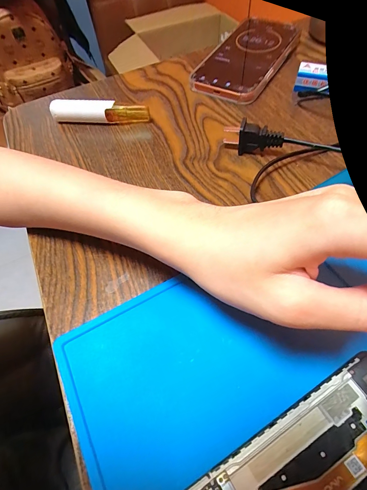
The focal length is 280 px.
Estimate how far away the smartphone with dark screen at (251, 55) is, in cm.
33.4
